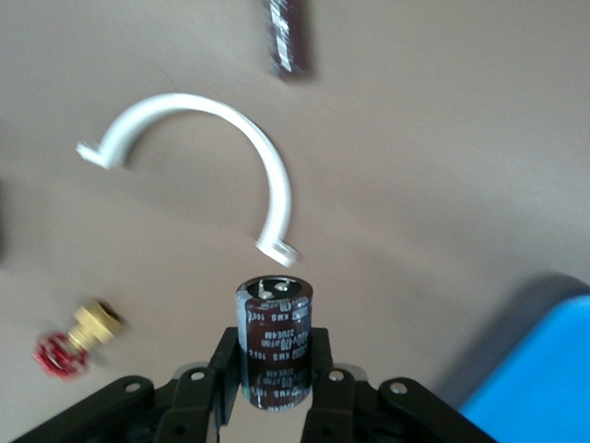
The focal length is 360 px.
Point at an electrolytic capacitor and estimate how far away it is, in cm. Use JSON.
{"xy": [274, 343], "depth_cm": 13.1}
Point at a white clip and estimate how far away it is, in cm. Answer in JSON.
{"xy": [262, 149], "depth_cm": 27.6}
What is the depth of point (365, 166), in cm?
29.4
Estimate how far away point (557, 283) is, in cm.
30.0
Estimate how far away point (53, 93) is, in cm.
31.0
